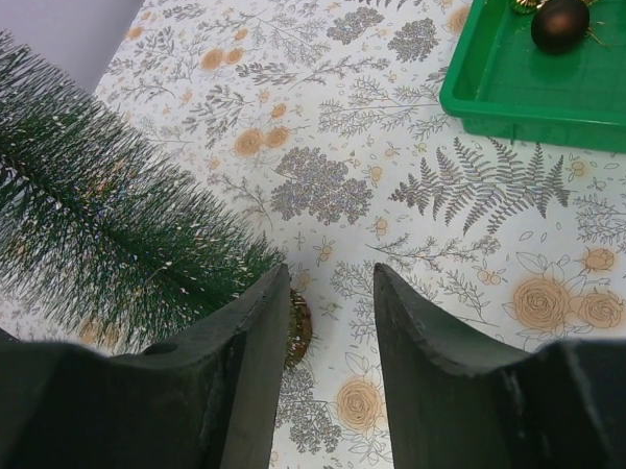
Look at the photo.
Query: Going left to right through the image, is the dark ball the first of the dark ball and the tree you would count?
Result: no
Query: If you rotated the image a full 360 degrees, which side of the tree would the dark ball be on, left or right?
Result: right
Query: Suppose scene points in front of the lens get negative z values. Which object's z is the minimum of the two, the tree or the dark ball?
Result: the dark ball
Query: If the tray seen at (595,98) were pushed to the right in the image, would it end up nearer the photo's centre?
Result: no
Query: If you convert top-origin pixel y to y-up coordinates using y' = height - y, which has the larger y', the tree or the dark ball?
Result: the dark ball
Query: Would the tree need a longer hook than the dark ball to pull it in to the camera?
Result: no
